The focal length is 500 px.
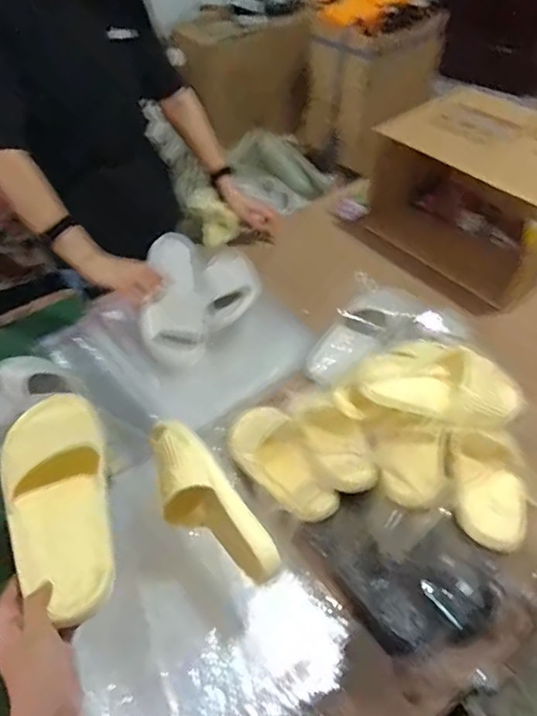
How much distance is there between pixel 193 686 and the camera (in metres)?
0.61

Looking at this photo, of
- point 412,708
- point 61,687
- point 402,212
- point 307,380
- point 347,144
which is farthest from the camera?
point 347,144

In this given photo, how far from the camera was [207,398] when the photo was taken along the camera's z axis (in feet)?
3.30

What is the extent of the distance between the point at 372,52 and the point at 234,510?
1885mm

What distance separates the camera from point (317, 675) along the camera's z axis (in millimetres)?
600

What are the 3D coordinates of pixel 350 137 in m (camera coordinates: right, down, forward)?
(0.339, -0.908, 2.055)

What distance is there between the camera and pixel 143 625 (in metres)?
0.66

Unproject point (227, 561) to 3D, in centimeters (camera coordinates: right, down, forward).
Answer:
(-5.7, 28.2, 69.2)

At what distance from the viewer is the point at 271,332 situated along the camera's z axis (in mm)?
1022

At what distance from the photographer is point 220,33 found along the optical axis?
2147 millimetres

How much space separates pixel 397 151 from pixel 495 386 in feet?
2.08

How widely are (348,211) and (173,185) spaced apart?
18.04 inches

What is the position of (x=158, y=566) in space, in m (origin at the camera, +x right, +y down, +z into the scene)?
(-0.155, 0.293, 0.701)

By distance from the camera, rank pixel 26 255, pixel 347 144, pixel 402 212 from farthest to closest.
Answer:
pixel 347 144 → pixel 26 255 → pixel 402 212

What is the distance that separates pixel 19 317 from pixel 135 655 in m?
0.72

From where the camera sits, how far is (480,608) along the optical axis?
2.057 ft

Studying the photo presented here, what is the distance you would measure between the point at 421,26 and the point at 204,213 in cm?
123.6

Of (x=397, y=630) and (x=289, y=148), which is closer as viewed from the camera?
(x=397, y=630)

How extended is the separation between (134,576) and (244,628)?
17.1cm

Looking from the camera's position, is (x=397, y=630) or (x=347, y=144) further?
(x=347, y=144)

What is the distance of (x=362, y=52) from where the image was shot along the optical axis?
1.83 meters

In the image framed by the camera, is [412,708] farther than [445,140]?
No

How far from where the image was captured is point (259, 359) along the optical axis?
1030 mm
